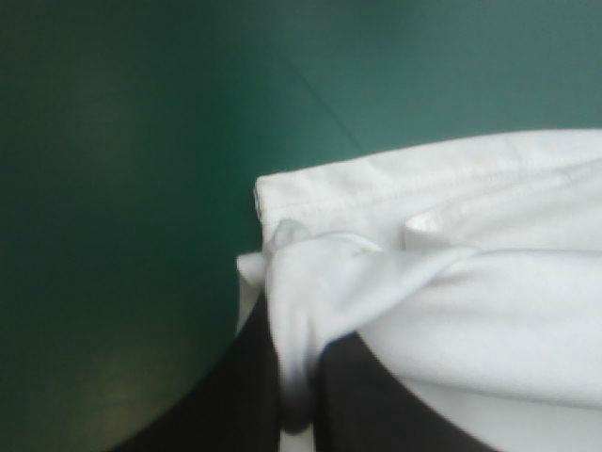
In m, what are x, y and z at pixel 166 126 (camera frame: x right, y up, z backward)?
(-0.063, 0.037, -0.226)

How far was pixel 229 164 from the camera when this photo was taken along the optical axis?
0.220 m

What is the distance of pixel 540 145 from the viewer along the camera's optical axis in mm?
210

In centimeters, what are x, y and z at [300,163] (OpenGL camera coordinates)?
(0.2, 1.9, -22.0)

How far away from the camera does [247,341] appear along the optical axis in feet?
0.297

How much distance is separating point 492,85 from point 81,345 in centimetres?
22.3

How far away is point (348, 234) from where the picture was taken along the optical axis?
8.09 inches

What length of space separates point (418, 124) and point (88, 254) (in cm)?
16.5

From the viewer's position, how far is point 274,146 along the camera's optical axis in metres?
0.219

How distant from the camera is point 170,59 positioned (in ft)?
0.766

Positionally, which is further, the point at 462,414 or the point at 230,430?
the point at 462,414

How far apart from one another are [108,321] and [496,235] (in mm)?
172

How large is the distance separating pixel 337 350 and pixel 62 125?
19.9 centimetres

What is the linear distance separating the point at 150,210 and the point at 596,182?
0.197 m

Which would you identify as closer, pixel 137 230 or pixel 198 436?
pixel 198 436

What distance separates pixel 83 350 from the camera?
207 millimetres

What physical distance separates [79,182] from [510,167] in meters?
0.199

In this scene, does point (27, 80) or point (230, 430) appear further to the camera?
point (27, 80)

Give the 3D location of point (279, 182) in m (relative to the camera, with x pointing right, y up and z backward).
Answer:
(-0.008, 0.010, -0.216)

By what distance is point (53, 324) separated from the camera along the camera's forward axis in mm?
210

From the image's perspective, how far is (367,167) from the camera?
21.4 centimetres
